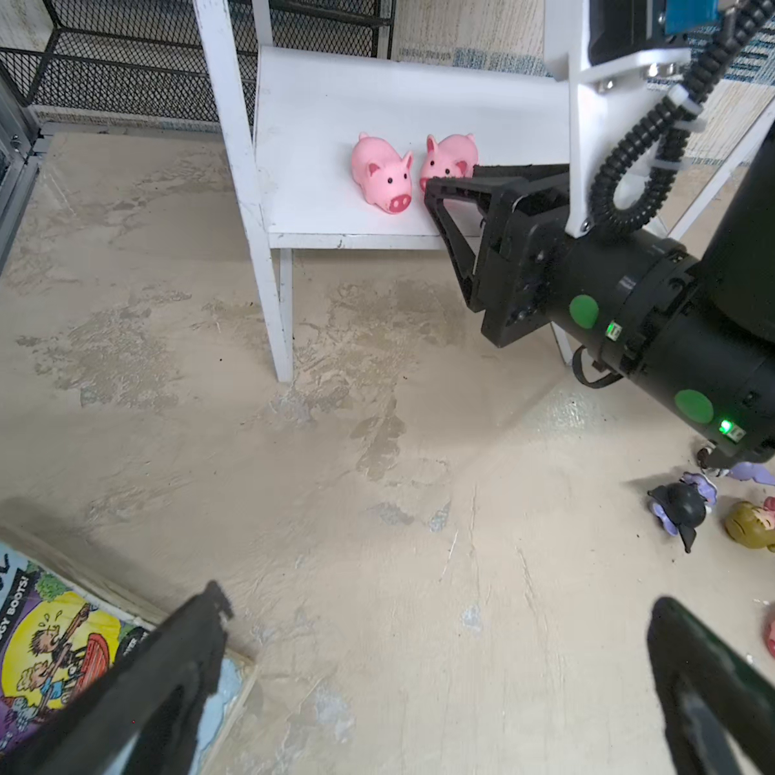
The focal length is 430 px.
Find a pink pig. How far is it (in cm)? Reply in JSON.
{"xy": [380, 170], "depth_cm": 26.0}
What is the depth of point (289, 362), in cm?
37.4
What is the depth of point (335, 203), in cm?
27.5
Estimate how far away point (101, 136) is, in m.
0.497
